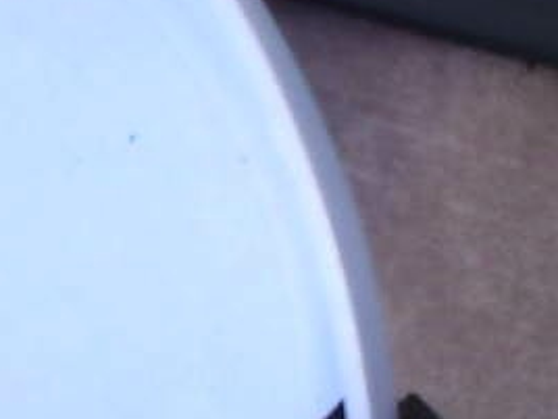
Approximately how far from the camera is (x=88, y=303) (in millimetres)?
161

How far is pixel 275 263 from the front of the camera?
13.1cm

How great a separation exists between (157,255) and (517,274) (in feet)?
0.46

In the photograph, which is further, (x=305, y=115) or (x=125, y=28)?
(x=125, y=28)

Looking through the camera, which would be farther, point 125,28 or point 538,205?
point 538,205

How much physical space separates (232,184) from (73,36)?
1.48 inches

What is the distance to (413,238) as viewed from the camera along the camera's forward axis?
272mm

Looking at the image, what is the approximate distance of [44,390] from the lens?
0.569 ft

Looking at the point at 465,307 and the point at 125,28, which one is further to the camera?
the point at 465,307

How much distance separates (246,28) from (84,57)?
0.184ft

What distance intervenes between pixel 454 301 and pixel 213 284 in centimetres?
13.8

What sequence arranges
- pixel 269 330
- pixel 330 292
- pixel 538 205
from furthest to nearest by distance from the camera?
pixel 538 205 → pixel 269 330 → pixel 330 292

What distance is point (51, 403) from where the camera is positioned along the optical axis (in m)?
0.17

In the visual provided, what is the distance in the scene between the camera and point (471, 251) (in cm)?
26.5

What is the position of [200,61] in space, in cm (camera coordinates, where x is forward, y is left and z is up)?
(13.4, 1.1, 2.1)

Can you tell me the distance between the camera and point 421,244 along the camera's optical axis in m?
0.27

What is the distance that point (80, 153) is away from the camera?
154 millimetres

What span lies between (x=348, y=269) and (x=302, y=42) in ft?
0.69

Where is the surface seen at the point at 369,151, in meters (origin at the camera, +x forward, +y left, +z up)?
(0.283, -0.027, 0.018)

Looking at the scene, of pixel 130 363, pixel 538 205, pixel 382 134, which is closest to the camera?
pixel 130 363

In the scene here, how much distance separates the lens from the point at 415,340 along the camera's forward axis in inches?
10.49

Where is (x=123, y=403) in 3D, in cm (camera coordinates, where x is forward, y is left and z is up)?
(15.9, 2.5, -3.2)

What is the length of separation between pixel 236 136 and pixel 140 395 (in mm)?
49
